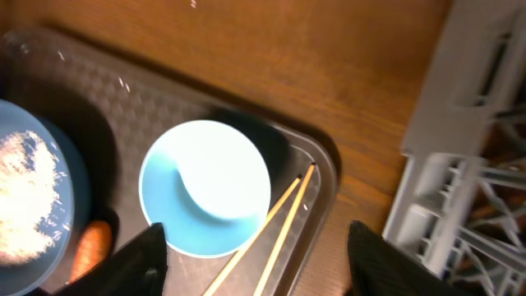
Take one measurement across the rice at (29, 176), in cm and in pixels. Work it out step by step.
Real span ≈ 14.7 cm
Opposite edges: (29, 131), (29, 260)
Span in the image = 260 - 131 = 129 px
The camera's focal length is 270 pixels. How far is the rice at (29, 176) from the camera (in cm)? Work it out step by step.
Depth = focal length · real span / span in the image = 270 · 14.7 / 129 = 30.8 cm
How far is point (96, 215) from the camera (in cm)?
30.0
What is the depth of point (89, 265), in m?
0.273
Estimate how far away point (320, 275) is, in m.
0.266
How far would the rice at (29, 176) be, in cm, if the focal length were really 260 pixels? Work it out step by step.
Depth = focal length · real span / span in the image = 260 · 14.7 / 129 = 29.6 cm
